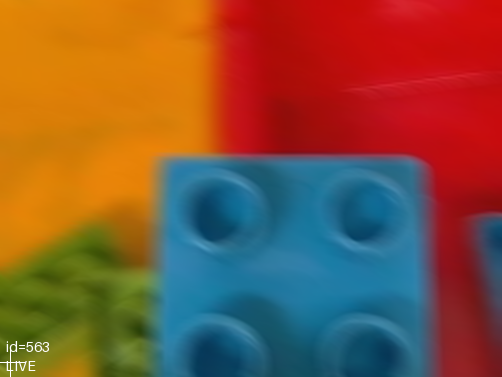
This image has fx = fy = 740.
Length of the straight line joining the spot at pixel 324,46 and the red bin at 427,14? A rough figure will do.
4 cm
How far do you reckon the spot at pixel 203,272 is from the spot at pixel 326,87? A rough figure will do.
20 cm
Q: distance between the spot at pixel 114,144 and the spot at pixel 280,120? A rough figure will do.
7 cm
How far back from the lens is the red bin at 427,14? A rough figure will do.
25 cm
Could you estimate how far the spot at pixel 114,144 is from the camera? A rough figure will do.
29 cm
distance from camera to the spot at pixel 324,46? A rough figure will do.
26 cm
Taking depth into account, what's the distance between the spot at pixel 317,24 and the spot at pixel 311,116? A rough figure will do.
4 cm
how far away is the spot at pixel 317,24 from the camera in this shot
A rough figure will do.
25 cm
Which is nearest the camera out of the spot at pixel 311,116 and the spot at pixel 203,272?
the spot at pixel 203,272
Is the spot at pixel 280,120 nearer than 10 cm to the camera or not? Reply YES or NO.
NO
